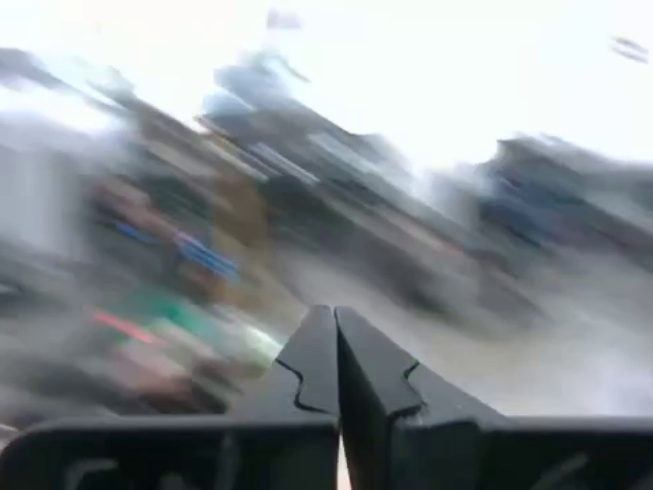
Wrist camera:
In the comparison between the point at <324, 338> and the point at <487, 440>, the closer to the camera is the point at <487, 440>.
In the comparison between the point at <238, 466> and the point at <377, 392>, the closer to the camera is the point at <238, 466>.
The camera sees the point at <240, 470> at a depth of 3.5 cm.
The distance between the camera and the point at <30, 444> comes out to 3.2 cm.
The straight-line distance between the point at <30, 444> and the point at <487, 440> is 3.9 cm.
The point at <324, 338> and the point at <377, 392> are 1.7 cm apart.
